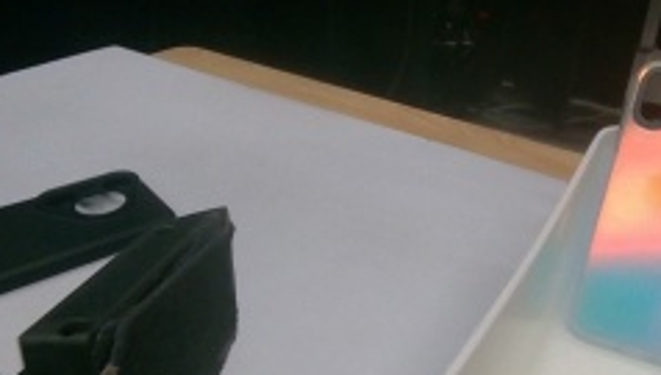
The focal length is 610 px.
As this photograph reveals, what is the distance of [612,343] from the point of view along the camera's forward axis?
28.1 centimetres

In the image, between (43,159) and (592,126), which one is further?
(592,126)

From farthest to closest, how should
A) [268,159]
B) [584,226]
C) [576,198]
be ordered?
1. [268,159]
2. [584,226]
3. [576,198]

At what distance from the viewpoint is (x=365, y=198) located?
0.42 m

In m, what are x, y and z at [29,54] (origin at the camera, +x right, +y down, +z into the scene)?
(-0.604, -0.270, 1.335)

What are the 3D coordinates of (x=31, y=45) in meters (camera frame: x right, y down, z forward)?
(-0.598, -0.287, 1.334)

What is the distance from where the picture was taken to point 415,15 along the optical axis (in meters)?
1.57

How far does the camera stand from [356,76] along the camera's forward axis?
1.70 meters

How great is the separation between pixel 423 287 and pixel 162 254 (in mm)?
270

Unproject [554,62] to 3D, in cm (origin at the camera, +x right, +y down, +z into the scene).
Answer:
(68.5, -38.4, 178.3)

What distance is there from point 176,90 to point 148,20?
1055mm

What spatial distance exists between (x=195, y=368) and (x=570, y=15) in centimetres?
181.6

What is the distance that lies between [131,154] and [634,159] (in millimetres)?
362

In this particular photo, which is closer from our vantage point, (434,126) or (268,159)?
(268,159)

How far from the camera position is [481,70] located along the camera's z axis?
212.4 cm

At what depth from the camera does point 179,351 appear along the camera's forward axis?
79 mm

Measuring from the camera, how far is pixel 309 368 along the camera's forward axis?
0.946 feet

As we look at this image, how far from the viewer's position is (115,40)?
1.50 metres

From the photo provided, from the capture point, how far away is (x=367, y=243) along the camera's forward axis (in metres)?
0.38

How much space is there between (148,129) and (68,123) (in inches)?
2.65

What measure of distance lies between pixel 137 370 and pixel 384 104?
56.8 centimetres

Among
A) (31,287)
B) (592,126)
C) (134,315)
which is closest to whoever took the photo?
(134,315)

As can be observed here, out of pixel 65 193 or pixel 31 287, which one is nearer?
pixel 31 287
